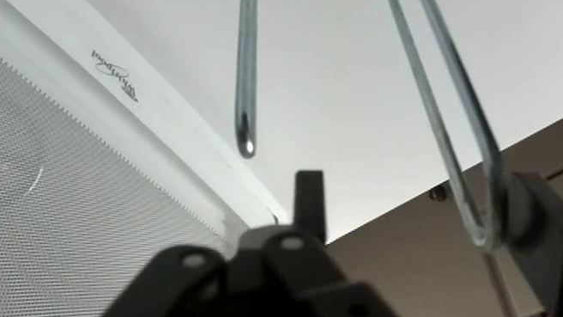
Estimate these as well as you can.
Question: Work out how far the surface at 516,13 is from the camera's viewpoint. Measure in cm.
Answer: 43.2 cm

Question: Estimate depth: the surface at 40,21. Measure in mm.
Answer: 352 mm

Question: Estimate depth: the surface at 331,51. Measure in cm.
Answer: 44.7 cm

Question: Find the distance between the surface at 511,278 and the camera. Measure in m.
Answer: 0.863 m

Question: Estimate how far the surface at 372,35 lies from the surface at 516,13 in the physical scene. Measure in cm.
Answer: 10.0 cm

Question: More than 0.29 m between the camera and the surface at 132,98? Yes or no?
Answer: Yes

